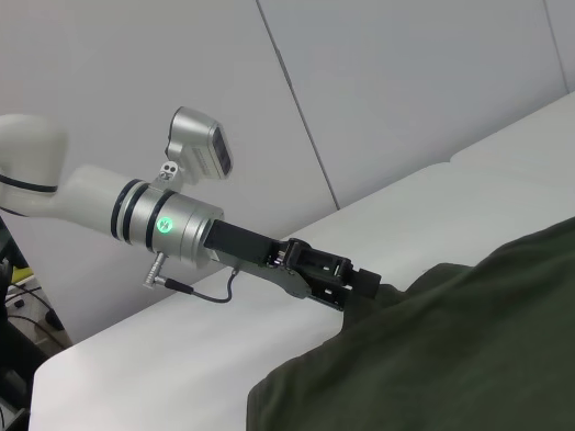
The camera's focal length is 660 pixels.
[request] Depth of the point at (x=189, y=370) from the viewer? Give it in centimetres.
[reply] 63.8 cm
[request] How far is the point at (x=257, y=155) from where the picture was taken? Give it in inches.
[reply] 34.2 in
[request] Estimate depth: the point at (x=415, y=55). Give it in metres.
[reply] 0.901 m
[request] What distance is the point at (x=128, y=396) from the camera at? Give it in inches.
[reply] 25.2 in
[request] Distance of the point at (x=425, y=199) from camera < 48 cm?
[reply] nope
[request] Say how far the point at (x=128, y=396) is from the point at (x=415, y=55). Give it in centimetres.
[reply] 57.1 cm
